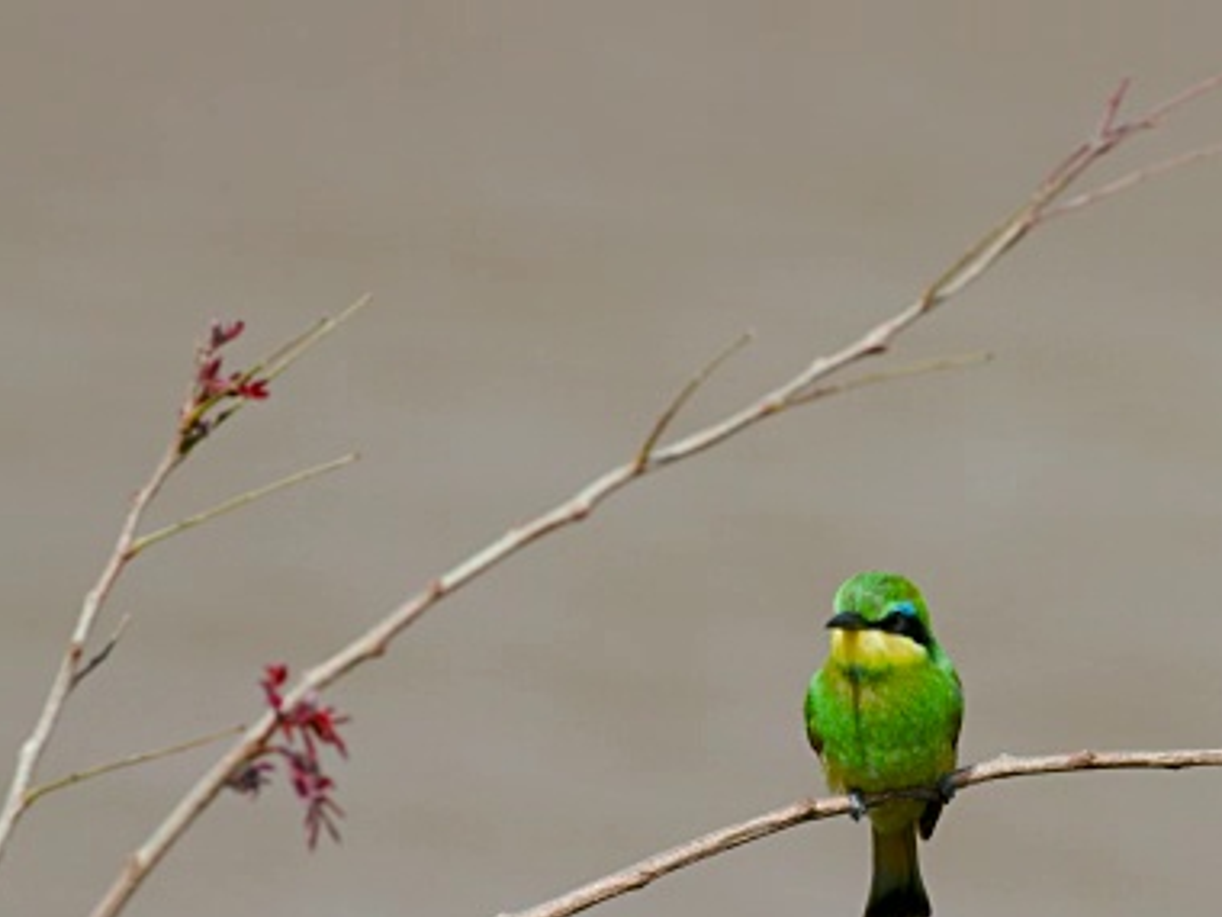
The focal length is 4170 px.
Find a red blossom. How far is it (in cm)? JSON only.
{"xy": [297, 751], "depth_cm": 131.0}
